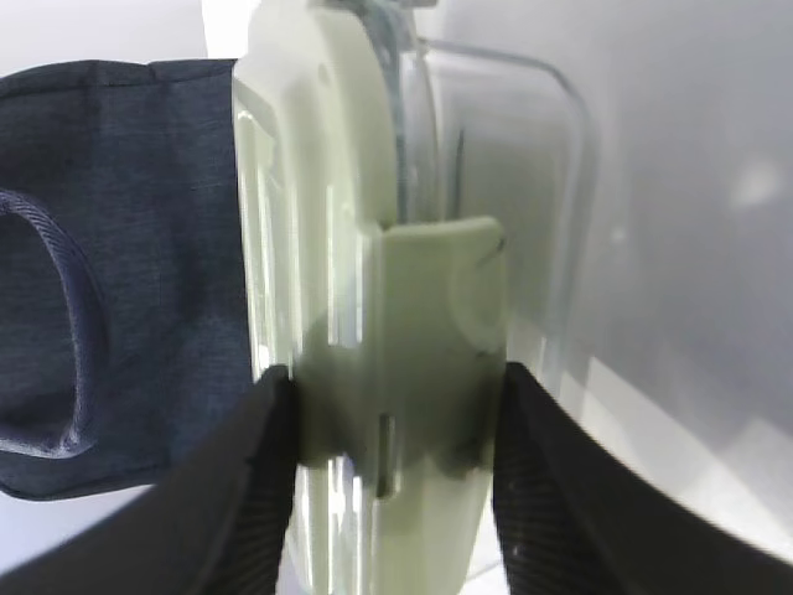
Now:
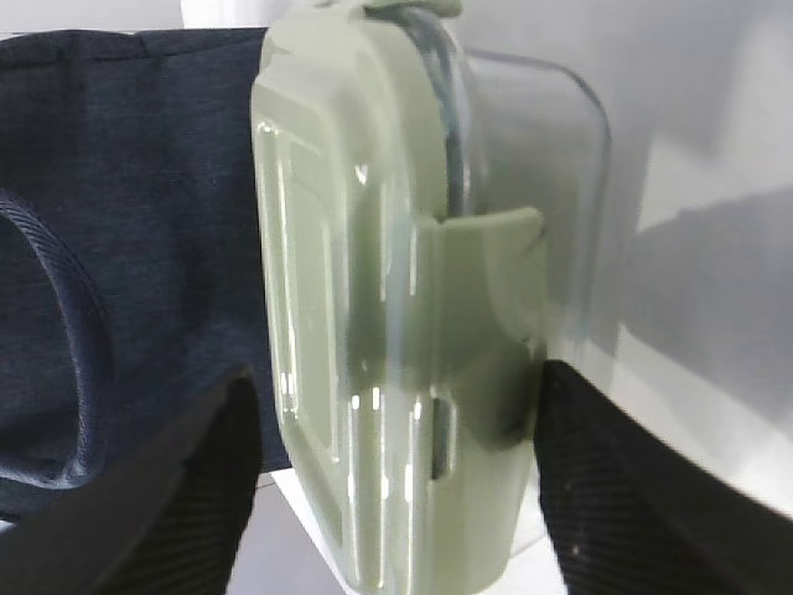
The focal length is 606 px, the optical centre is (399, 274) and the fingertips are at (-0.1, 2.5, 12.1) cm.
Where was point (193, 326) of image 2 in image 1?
[188, 320]
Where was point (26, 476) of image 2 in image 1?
[29, 447]
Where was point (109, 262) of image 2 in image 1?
[114, 261]
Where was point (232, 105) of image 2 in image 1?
[228, 125]
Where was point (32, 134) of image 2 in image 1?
[53, 148]
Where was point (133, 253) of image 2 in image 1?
[135, 253]
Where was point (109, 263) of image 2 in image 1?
[114, 262]
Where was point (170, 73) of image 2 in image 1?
[175, 97]
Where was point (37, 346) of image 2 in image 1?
[47, 334]
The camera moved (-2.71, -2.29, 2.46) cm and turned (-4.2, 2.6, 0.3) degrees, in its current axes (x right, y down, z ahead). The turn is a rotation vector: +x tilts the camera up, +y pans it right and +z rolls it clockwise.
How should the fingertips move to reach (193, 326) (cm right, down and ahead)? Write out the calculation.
In image 1: (188, 320)
Lens distortion: small
Corrected for the turn = (188, 320) rotated by (4.2, -2.6, -0.3) degrees = (157, 277)
Shift in y = 277 - 326 = -49 px
Pixels from centre = 277 - 274 = 3 px
Depth = (focal length * move down - pixels from centre * move ahead) / shift = (606 * (-2.29) - 3 * 2.46) / (-49) = (-1387.74 - 7.38) / (-49) = -1395.12 / (-49) = 28.5 cm
Right of the camera = (x - centre x) * depth / focal length = (193 - 399) * 28.5 / 606 = -9.7 cm
Down from the camera = (y - centre y) * depth / focal length = (326 - 274) * 28.5 / 606 = 2.4 cm
Offset = (right, down, depth) - fingertips = (-9.7, 2.4, 28.5) - (-0.1, 2.5, 12.1) = (-9.6, -0.1, 16.4) cm
Between the fingers? no
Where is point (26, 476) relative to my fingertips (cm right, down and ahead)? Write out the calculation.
In image 1: (29, 447)
Lens distortion: small
Corrected for the turn = (29, 447) rotated by (4.2, -2.6, -0.3) degrees = (-2, 406)
Shift in y = 406 - 476 = -70 px
Pixels from centre = 406 - 274 = 132 px
Depth = (focal length * move down - pixels from centre * move ahead) / shift = (606 * (-2.29) - 132 * 2.46) / (-70) = (-1387.74 - 324.72) / (-70) = -1712.46 / (-70) = 24.5 cm
Right of the camera: about -14.9 cm
Down from the camera: about 8.1 cm
Offset = (right, down, depth) - fingertips = (-14.9, 8.1, 24.5) - (-0.1, 2.5, 12.1) = (-14.8, 5.6, 12.4) cm
Between the fingers? no
